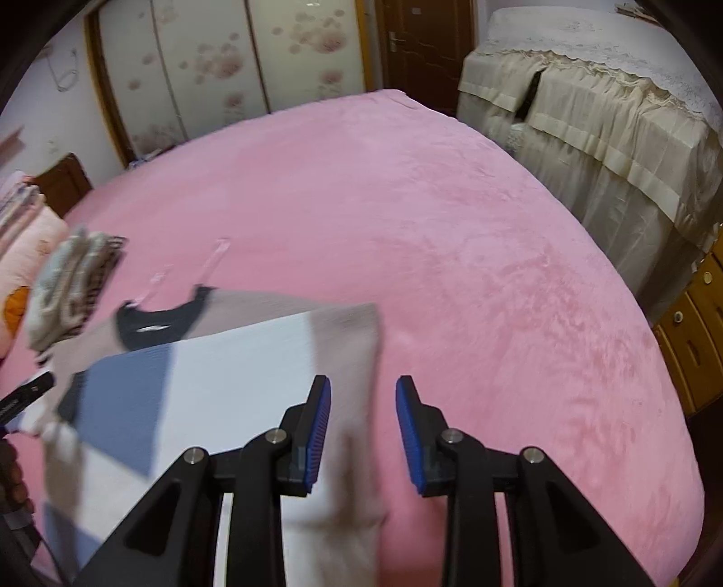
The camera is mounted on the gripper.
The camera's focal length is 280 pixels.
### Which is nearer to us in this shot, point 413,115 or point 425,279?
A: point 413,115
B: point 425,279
B

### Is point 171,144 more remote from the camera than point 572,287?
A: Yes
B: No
A

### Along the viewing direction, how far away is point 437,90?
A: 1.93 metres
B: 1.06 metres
A

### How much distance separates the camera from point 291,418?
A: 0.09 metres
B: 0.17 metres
A

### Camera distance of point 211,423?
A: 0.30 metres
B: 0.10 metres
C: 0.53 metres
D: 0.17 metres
D

